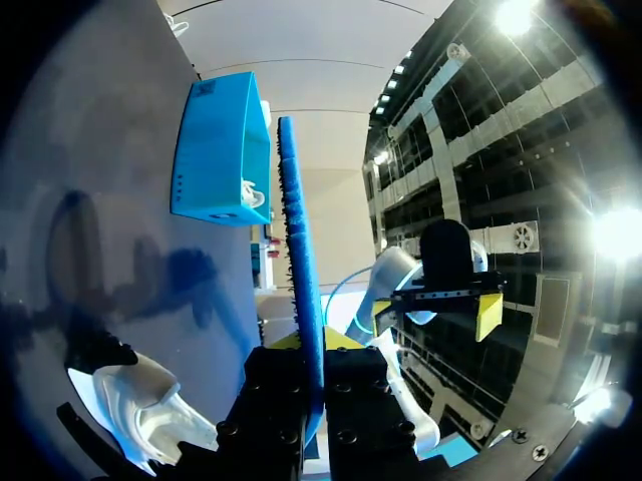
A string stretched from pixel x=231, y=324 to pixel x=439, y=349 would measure 6.04 meters.
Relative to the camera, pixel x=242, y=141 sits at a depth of 0.31 meters.
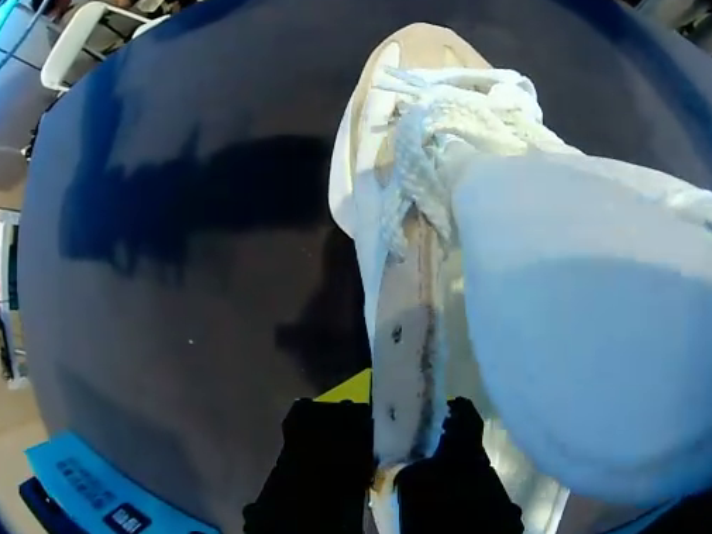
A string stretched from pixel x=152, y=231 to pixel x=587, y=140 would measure 0.36 meters.
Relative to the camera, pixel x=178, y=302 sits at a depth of 0.21 meters.
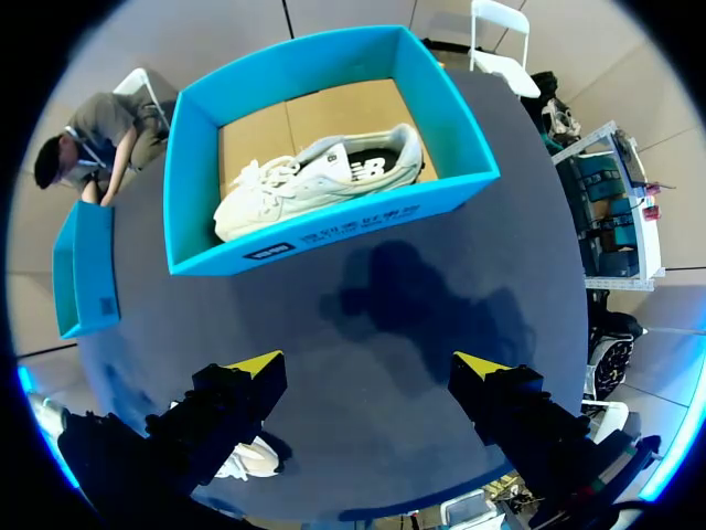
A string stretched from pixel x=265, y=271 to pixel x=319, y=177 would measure 0.18 meters.
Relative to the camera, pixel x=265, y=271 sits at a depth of 0.33 meters.
